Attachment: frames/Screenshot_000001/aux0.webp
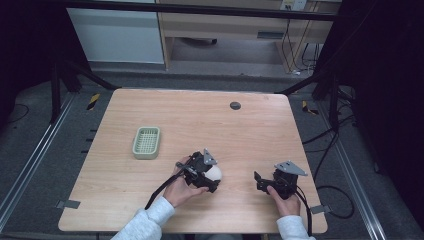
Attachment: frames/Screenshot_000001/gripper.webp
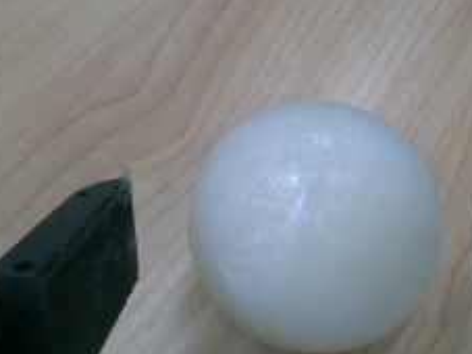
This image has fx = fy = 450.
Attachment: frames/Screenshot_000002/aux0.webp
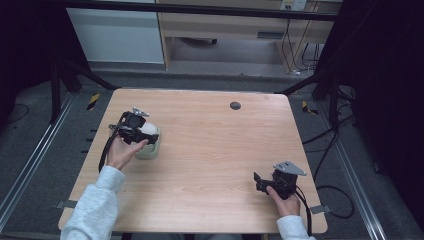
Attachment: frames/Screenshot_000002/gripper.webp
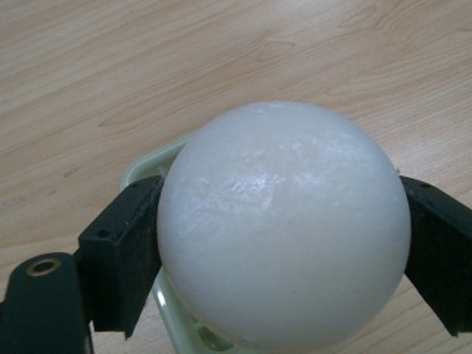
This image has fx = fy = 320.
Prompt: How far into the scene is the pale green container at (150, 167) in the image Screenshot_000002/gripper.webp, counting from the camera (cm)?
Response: 18.2

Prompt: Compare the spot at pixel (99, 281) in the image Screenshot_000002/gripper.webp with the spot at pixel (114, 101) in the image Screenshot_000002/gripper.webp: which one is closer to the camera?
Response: spot at pixel (99, 281) in the image Screenshot_000002/gripper.webp

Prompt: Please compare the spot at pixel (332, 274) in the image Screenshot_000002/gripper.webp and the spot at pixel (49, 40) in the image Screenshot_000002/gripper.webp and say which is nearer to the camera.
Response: spot at pixel (332, 274) in the image Screenshot_000002/gripper.webp

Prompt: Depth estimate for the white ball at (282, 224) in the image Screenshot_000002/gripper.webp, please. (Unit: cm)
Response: 6.8

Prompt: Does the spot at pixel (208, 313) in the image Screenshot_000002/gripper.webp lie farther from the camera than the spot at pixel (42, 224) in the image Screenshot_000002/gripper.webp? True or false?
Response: false

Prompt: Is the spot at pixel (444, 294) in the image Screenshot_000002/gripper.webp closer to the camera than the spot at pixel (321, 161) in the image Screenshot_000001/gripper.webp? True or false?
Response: true

